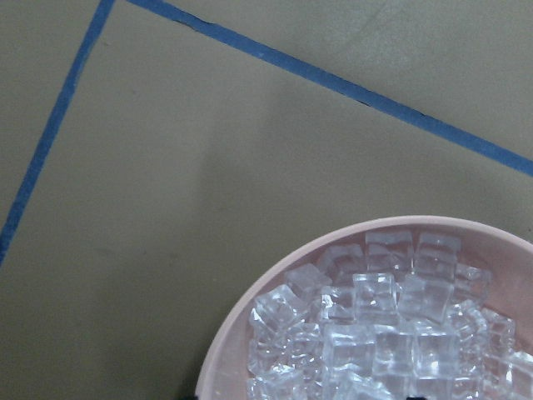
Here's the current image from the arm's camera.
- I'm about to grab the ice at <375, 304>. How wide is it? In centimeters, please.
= 2.1
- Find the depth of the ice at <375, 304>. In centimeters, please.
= 20.8
